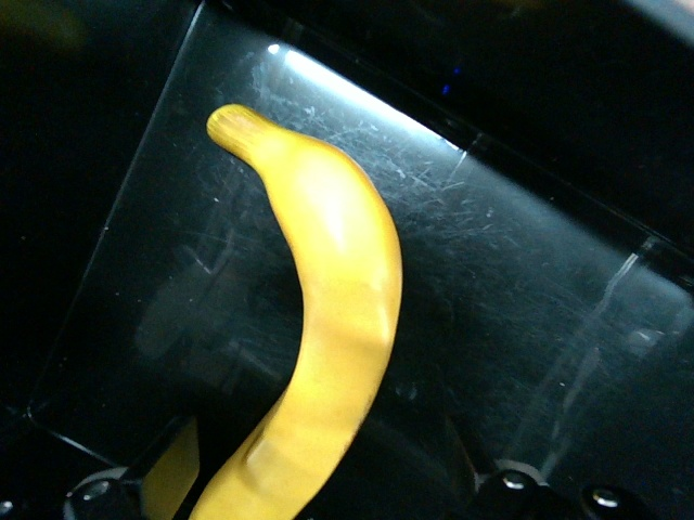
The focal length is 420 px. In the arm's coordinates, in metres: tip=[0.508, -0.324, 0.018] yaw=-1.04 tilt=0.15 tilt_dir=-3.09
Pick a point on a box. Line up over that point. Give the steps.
Box: at (521, 271)
Where the gripper would land: (323, 423)
Gap right in the image ~ 0.080 m
Gap up in the image ~ 0.055 m
Image right, in the arm's axes = (cos(yaw), sin(yaw)) = (cos(-1.04), sin(-1.04)) = (0.506, -0.862)
Image up, in the arm's axes = (-sin(yaw), cos(yaw)) = (0.862, 0.506)
Move = gap right * image right + gap up * image up = 0.080 * (0.506, -0.862) + 0.055 * (0.862, 0.506) = (0.088, -0.041) m
Goal = tip + move = (0.508, -0.324) + (0.088, -0.041) = (0.596, -0.365) m
Distance to move = sqrt(0.088**2 + (-0.041)**2) = 0.097 m
Already lined up (within 0.02 m)? 0.097 >= 0.02, so no
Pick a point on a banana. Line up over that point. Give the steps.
Banana: at (336, 325)
Where the gripper would land: (323, 423)
Gap right in the image ~ 0.007 m
Gap up in the image ~ 0.046 m
Image right, in the arm's axes = (cos(yaw), sin(yaw)) = (cos(-1.04), sin(-1.04)) = (0.506, -0.862)
Image up, in the arm's axes = (-sin(yaw), cos(yaw)) = (0.862, 0.506)
Move = gap right * image right + gap up * image up = 0.007 * (0.506, -0.862) + 0.046 * (0.862, 0.506) = (0.043, 0.017) m
Goal = tip + move = (0.508, -0.324) + (0.043, 0.017) = (0.551, -0.307) m
Distance to move = sqrt(0.043**2 + 0.017**2) = 0.046 m
Already lined up (within 0.02 m)? 0.046 >= 0.02, so no
